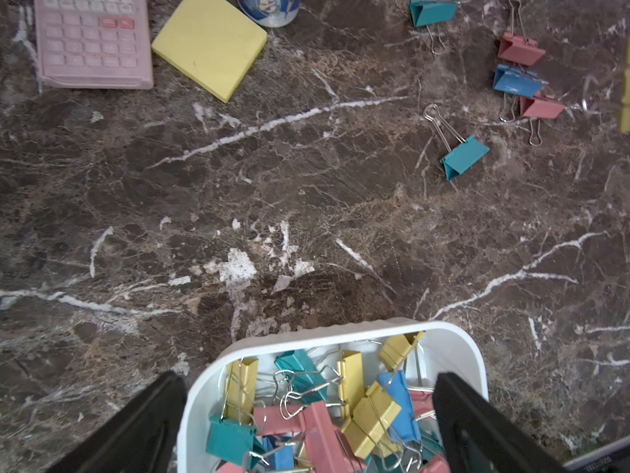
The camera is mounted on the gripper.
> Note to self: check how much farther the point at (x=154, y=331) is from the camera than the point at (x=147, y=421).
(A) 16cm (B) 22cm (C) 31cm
A
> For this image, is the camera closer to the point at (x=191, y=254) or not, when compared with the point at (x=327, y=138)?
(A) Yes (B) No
A
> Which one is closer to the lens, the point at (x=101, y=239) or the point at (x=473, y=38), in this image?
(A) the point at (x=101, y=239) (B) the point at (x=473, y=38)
A
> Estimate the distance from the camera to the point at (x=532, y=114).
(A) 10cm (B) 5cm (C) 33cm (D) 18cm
C
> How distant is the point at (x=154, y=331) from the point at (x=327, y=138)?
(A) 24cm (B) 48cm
A
